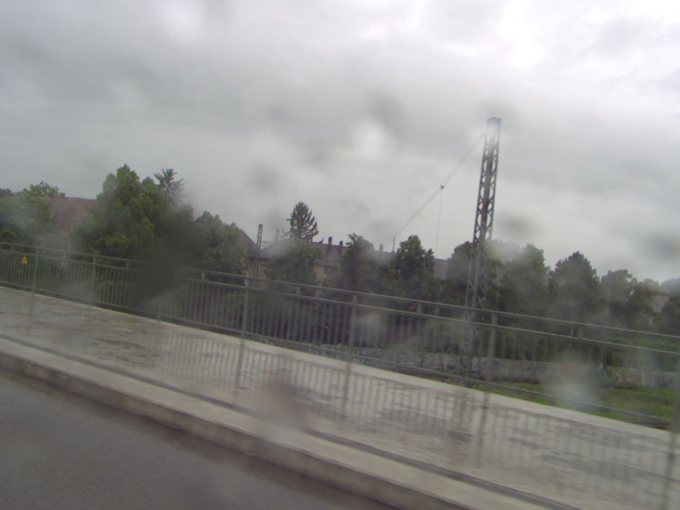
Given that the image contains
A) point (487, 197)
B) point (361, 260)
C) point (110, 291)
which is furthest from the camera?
point (361, 260)

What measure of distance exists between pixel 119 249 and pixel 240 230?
1740 cm

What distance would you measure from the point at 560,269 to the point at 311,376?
79.3 metres

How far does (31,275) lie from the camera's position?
48.1ft

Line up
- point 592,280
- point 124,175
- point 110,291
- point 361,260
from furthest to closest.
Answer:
point 592,280 > point 124,175 > point 361,260 > point 110,291

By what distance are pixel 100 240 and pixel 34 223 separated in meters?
8.00

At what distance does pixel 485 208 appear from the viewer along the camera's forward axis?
19090mm

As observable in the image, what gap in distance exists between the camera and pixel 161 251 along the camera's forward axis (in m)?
70.5

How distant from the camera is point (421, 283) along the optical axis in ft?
261

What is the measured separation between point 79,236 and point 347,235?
106 ft

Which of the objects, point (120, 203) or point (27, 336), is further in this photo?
point (120, 203)

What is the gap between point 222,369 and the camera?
760cm

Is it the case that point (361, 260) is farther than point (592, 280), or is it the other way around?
point (592, 280)

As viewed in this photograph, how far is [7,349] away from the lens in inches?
277

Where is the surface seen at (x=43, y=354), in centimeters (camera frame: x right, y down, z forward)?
(-375, 121, 694)

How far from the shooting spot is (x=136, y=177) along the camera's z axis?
234ft

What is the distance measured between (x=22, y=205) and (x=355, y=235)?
134 feet

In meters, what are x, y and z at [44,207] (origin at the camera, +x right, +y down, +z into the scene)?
(-36.66, -5.70, 68.94)

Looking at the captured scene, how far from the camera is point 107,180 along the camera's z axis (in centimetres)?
6979

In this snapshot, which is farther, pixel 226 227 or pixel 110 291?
pixel 226 227

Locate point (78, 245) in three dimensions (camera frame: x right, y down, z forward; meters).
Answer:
(-32.34, -1.04, 68.57)

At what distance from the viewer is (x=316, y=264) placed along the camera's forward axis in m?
78.6

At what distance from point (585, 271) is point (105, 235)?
65.0 meters
